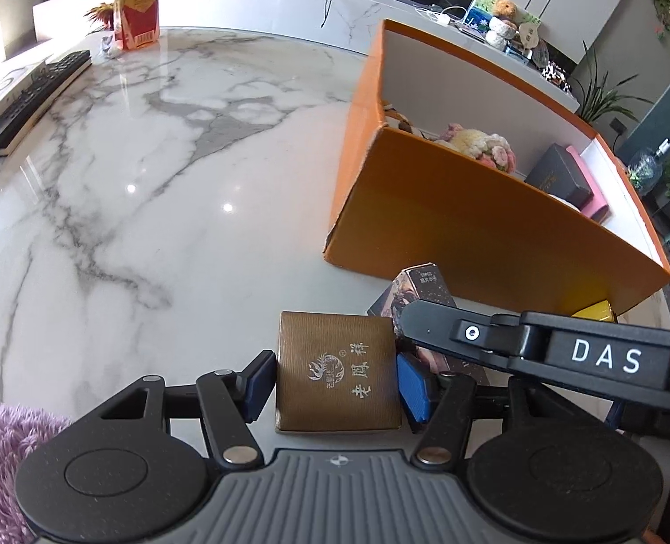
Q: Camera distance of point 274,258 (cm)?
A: The depth is 22.4 cm.
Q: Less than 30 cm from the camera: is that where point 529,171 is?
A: No.
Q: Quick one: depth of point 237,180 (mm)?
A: 252 mm or so.
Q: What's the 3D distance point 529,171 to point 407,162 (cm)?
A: That's roughly 32.3 cm.
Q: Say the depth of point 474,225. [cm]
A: It's about 17.6 cm away.
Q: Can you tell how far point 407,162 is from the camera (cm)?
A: 14.9 cm, roughly.
